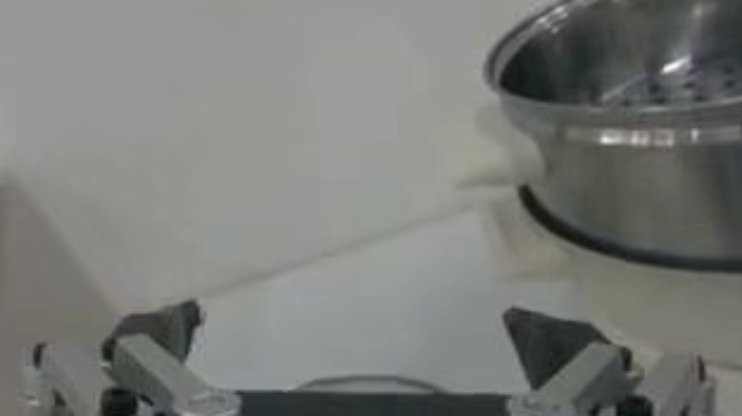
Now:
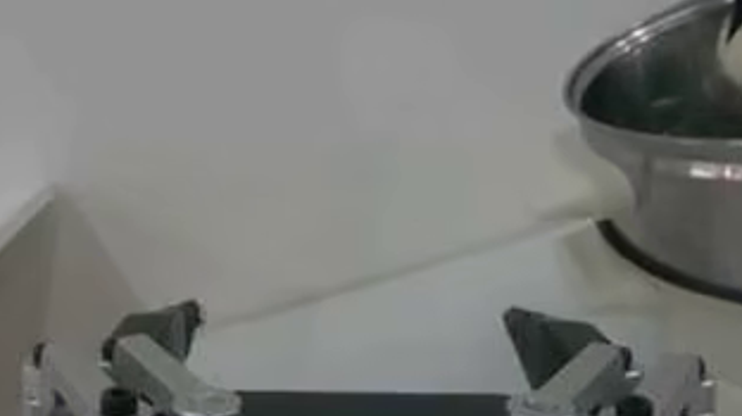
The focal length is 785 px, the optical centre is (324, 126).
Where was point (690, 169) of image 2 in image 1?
[600, 137]
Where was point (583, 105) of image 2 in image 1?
[503, 81]
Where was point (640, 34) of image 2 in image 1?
[560, 11]
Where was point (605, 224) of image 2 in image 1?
[524, 192]
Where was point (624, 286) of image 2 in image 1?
[540, 251]
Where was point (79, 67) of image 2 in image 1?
[24, 51]
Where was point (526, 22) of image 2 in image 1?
[465, 1]
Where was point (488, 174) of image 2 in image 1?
[431, 151]
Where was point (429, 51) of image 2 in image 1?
[371, 30]
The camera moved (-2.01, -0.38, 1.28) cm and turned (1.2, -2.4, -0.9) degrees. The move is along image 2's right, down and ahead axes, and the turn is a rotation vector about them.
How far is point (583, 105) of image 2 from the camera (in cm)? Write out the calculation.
Match in image 1: (503, 81)
Lens distortion: small
Without the rotation = (503, 81) rotated by (-1.2, 2.4, 0.9) degrees = (538, 100)
Disparity in x = 538 - 583 = -45 px
Pixels from centre = 538 - 324 = 214 px
Depth = (focal length * move right - pixels from centre * move ahead) / disparity = (785 * (-2.01) - 214 * 1.28) / (-45) = (-1577.85 - 273.92) / (-45) = -1851.77 / (-45) = 41.2 cm
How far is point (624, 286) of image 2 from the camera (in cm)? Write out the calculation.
Match in image 1: (540, 251)
Lens distortion: small
Without the rotation = (540, 251) rotated by (-1.2, 2.4, 0.9) degrees = (574, 273)
Disparity in x = 574 - 624 = -50 px
Pixels from centre = 574 - 324 = 250 px
Depth = (focal length * move right - pixels from centre * move ahead) / disparity = (785 * (-2.01) - 250 * 1.28) / (-50) = (-1577.85 - 320) / (-50) = -1897.85 / (-50) = 38.0 cm
